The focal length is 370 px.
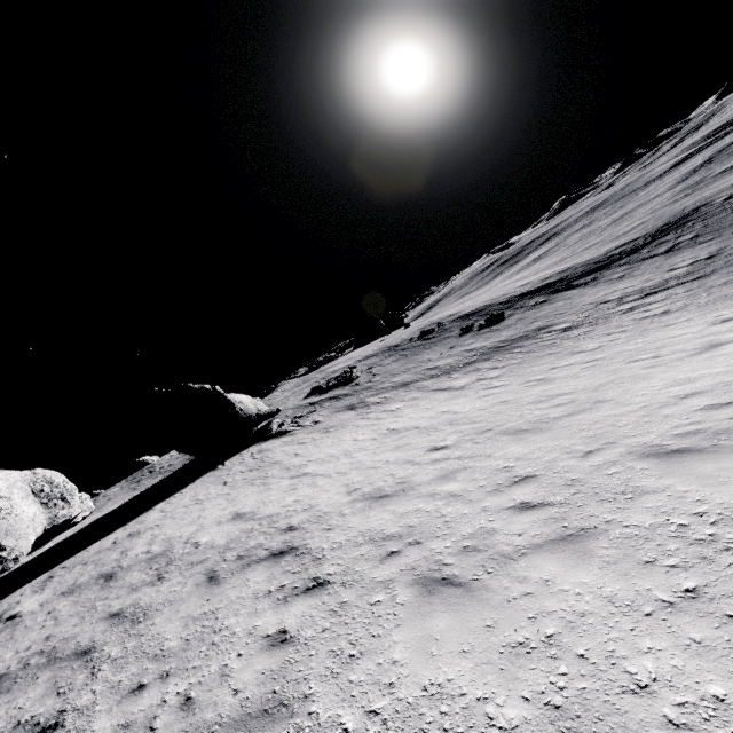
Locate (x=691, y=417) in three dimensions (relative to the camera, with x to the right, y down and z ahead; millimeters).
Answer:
(5949, 934, 6715)

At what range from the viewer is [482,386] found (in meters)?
17.8

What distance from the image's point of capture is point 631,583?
12.2 feet

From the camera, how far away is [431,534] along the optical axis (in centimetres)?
631

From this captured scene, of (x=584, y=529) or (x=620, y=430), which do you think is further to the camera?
(x=620, y=430)

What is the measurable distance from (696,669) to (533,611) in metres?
1.38

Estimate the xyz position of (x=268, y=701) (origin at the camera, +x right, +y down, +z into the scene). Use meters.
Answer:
(-1.12, 3.82, 4.18)

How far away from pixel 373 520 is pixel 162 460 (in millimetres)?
32279

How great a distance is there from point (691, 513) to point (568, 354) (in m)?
14.7

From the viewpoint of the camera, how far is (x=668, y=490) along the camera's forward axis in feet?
16.1

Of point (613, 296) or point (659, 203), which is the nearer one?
point (613, 296)

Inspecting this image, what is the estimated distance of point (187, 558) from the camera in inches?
395

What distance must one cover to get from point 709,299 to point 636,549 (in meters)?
18.1

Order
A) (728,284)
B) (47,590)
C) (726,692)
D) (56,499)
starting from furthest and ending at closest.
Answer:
(56,499) → (728,284) → (47,590) → (726,692)

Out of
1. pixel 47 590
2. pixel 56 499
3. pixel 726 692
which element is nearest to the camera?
pixel 726 692

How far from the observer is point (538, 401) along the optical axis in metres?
12.0

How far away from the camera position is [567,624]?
11.6ft

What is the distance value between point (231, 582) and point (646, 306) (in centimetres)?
2380

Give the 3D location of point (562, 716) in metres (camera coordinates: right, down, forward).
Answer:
(1.50, 2.67, 2.79)

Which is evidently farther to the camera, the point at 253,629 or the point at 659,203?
the point at 659,203

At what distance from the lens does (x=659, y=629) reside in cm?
314

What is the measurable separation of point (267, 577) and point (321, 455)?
28.5ft

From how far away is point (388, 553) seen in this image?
625cm
